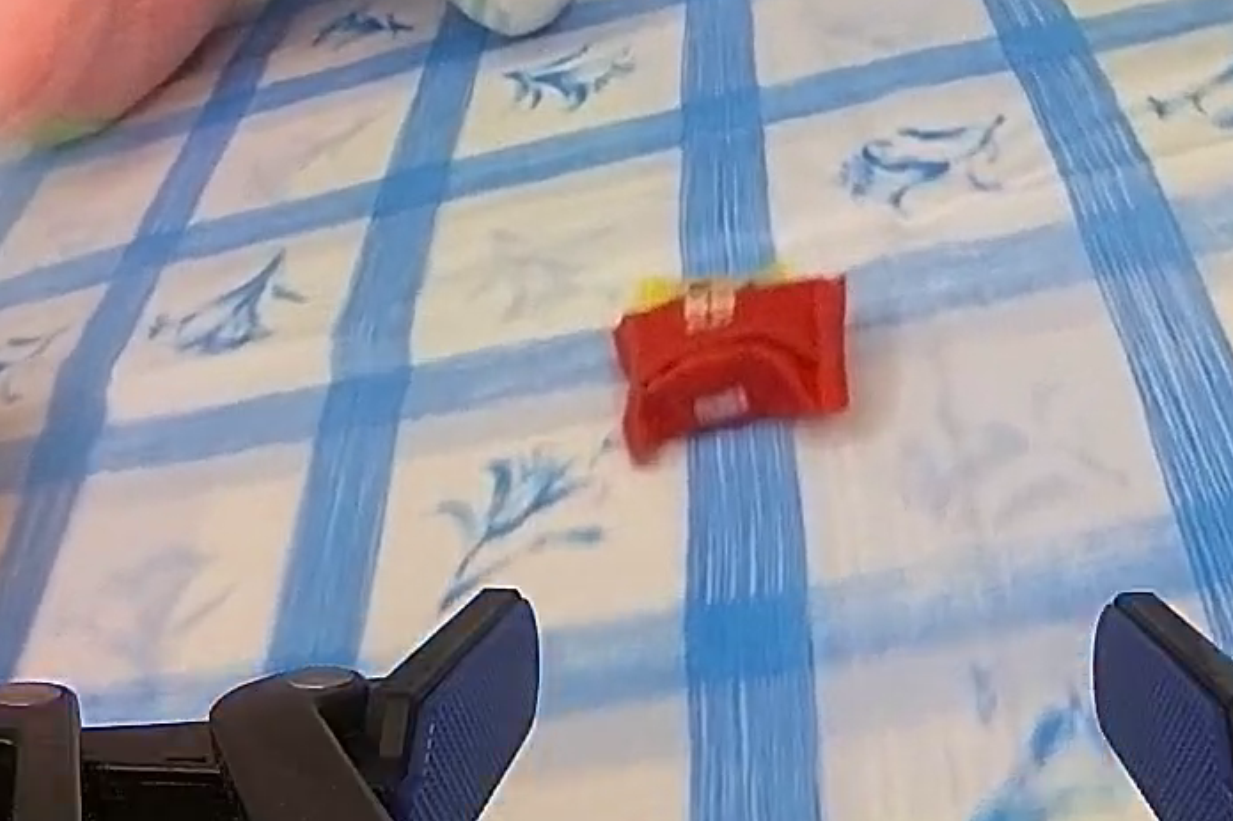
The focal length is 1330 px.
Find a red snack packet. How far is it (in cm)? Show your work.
Position in the image: (737, 373)
Opposite edges: (623, 381), (845, 331)
Size in pixels = sqrt((845 - 623)**2 + (381 - 331)**2) = 228 px
True size ~ 5.9 cm
Distance from the camera = focal length * true size / size in pixels = 1330 * 5.9 / 228 = 34.4 cm
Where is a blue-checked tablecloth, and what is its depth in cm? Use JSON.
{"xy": [999, 210], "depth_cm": 39.2}
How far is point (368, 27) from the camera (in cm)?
59.3
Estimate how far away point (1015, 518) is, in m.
0.305
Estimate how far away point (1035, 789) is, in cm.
25.1
